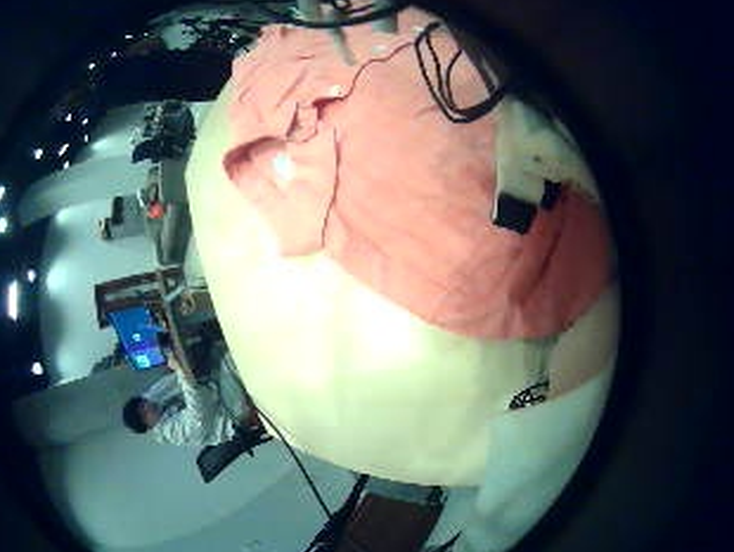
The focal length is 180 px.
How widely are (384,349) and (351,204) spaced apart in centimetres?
11.9

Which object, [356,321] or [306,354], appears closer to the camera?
[356,321]

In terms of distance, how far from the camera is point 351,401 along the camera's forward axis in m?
0.16

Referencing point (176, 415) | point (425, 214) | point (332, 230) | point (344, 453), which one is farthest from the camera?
point (176, 415)

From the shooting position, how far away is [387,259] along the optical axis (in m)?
0.13

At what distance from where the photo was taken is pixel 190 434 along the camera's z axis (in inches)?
14.48

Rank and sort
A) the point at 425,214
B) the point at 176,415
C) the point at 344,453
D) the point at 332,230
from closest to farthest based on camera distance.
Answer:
the point at 425,214
the point at 332,230
the point at 344,453
the point at 176,415

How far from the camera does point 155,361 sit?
28.92 inches

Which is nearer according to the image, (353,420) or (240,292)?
(353,420)

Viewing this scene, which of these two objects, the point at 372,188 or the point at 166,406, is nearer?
the point at 372,188

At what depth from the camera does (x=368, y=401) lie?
0.15m

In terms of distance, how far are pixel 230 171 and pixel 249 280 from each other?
0.509 ft

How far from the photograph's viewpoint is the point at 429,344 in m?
0.13

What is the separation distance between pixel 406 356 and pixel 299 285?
12.0 centimetres

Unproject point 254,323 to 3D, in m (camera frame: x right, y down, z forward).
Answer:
(-0.162, 0.068, 0.217)

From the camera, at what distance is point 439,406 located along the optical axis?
0.13 m

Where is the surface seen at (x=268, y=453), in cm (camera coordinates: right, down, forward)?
(-79.6, 173.6, 99.2)

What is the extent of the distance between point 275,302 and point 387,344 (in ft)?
0.45

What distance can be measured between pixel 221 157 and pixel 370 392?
0.41m

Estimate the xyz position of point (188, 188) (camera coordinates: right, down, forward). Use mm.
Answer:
(-453, -279, 302)

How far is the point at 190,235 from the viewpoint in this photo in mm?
2162

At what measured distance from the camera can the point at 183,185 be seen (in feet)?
5.08

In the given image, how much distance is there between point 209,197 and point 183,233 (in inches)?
134.85
